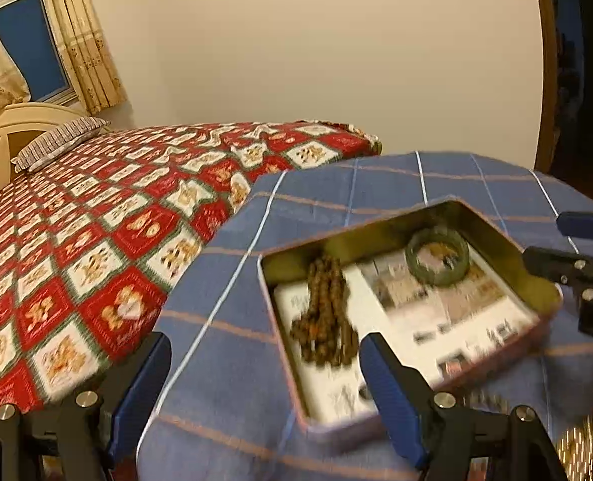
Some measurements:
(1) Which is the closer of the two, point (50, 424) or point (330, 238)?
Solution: point (50, 424)
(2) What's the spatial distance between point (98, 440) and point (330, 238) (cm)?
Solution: 22.5cm
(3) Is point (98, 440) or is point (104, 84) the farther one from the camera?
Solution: point (104, 84)
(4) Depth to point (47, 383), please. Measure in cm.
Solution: 21.8cm
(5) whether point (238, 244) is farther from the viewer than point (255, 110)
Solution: no
